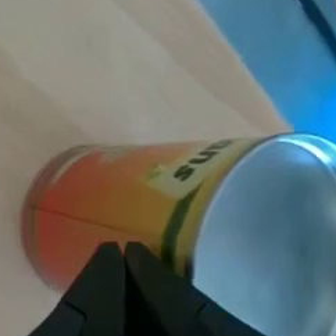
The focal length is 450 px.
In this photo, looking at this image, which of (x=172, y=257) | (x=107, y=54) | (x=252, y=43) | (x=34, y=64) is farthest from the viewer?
(x=252, y=43)

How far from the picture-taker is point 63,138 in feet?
0.61

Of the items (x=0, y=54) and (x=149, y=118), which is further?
(x=149, y=118)

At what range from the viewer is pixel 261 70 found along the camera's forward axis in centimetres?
171.1

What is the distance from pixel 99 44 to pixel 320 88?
6.024 feet

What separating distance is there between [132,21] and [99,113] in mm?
44

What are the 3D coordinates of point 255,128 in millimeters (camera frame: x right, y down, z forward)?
(43, -20, 253)

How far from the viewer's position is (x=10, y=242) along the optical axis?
0.17m

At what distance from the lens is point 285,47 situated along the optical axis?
1784 mm

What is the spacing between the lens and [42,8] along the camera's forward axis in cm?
17.8

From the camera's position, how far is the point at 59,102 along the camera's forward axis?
0.18 m

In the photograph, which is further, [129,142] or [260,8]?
[260,8]

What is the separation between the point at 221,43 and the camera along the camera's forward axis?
0.24 m

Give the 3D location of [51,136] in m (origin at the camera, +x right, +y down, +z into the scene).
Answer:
(-0.047, -0.013, 0.182)

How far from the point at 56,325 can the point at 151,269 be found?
0.095ft

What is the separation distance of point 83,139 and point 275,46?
5.467ft

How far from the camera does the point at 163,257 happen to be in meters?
0.12

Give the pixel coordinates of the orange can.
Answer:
(185, 224)
